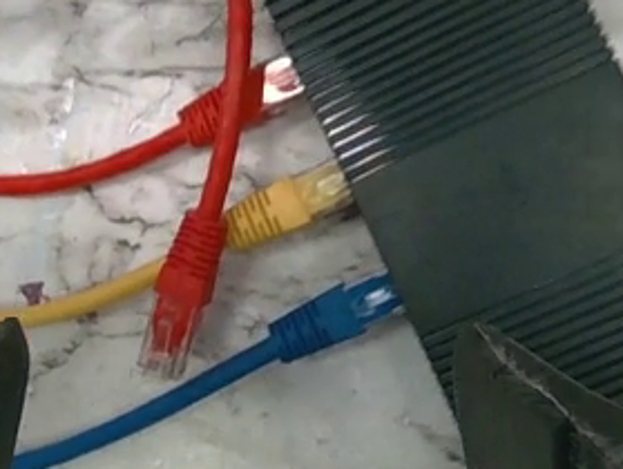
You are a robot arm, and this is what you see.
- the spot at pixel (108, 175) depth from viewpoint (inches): 9.1
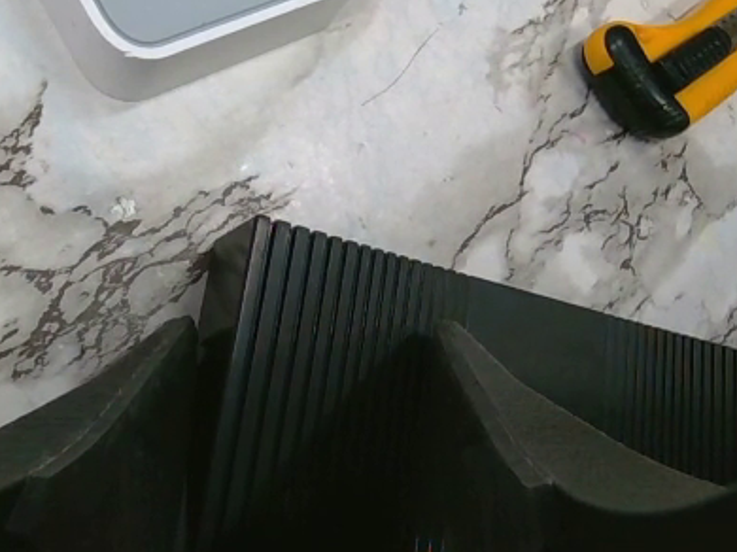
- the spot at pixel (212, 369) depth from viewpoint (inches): 5.5
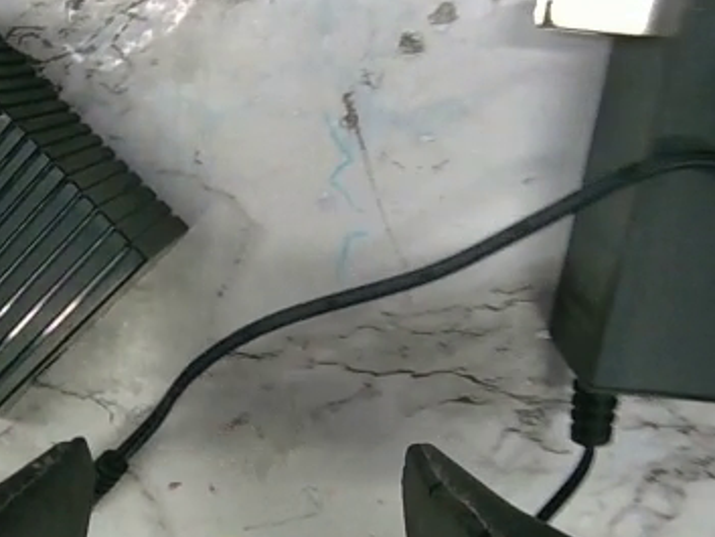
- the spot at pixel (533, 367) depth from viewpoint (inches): 6.6
